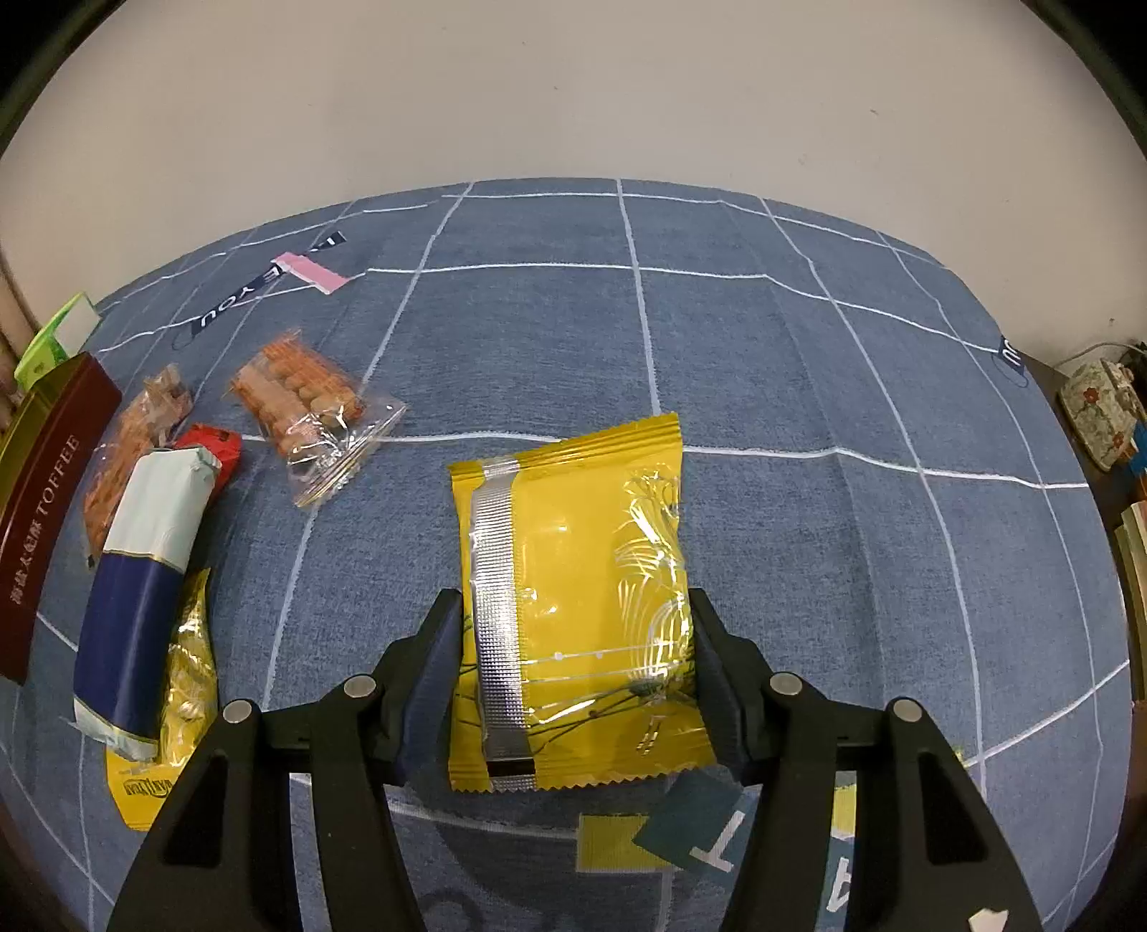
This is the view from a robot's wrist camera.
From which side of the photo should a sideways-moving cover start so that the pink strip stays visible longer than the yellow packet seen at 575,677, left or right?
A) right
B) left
A)

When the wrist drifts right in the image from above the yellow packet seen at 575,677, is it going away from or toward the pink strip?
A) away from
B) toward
A)

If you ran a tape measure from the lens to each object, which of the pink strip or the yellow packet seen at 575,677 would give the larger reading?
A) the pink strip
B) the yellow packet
A)

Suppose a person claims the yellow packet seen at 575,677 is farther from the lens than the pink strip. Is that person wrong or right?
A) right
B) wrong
B)

